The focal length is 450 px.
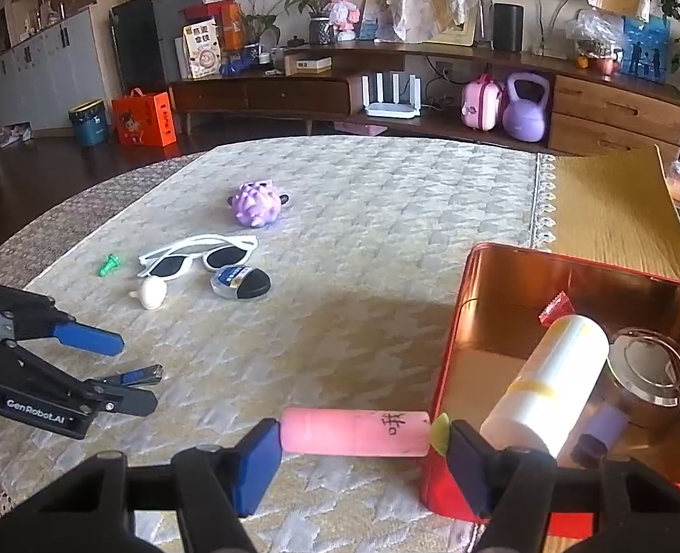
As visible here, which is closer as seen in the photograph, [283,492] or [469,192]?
[283,492]

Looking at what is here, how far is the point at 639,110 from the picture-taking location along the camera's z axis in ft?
4.131

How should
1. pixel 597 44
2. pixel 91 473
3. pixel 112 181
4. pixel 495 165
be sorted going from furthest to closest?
pixel 597 44
pixel 112 181
pixel 495 165
pixel 91 473

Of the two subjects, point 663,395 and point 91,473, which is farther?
point 663,395

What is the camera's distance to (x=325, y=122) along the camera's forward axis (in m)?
2.198

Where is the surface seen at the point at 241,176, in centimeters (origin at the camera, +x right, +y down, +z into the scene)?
(-13.9, -14.2, 62.1)

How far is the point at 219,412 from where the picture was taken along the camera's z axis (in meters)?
0.291

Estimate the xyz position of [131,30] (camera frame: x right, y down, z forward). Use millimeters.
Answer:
(-1262, -1501, 2242)

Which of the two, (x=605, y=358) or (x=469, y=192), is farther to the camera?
(x=469, y=192)

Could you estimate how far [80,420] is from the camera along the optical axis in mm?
207

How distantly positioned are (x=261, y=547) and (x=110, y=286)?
325mm

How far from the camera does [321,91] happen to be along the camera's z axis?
6.310 feet

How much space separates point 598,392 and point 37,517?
30.2cm

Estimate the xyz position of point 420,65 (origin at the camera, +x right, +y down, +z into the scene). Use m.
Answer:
(0.345, -0.964, 1.883)

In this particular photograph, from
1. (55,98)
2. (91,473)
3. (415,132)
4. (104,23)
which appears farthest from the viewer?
(55,98)

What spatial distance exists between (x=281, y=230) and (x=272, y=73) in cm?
182.7

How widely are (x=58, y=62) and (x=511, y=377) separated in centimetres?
379.3

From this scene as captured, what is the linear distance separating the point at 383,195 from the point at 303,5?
190.3 centimetres

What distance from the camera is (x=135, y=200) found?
2.042 feet

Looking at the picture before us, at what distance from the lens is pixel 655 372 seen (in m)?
0.245

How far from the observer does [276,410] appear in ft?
0.954

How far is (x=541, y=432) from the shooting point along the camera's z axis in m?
0.199

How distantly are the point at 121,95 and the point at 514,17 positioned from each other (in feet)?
8.034
